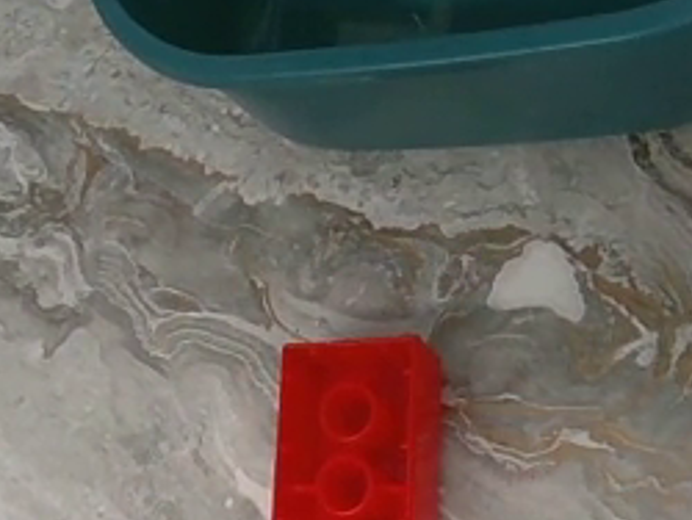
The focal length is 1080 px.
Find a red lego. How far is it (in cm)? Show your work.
Pixel: (355, 466)
Opposite edges: (276, 485), (439, 490)
Span in the image = √((439 - 276)² + (490 - 485)²) = 163 px
True span ≈ 3.5 cm
Distance = focal length × true span / span in the image = 1080 × 3.5 / 163 = 23.2 cm
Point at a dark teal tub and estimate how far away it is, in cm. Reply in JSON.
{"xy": [505, 42], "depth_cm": 18.6}
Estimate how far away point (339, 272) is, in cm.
26.7
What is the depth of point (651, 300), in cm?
23.0
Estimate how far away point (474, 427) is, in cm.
24.2
